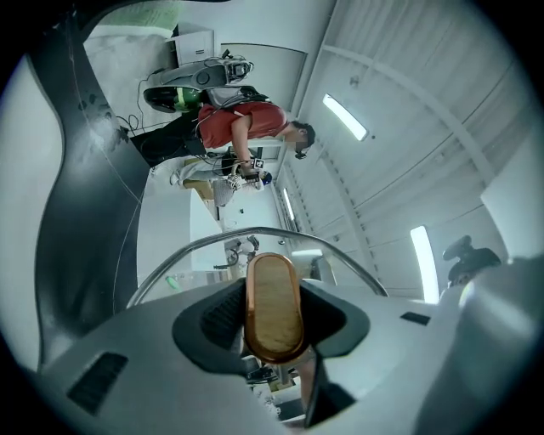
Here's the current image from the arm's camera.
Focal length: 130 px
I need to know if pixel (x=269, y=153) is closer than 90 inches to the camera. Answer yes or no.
No.
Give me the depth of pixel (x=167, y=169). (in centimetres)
Roughly 147.2 centimetres.
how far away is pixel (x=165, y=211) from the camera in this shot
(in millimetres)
I'd say 927 millimetres.
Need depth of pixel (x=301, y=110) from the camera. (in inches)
Around 104.8 inches.
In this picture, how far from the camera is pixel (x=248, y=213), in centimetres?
About 475.9 centimetres from the camera.
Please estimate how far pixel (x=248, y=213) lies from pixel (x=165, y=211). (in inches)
Roughly 150.9 inches in a straight line.
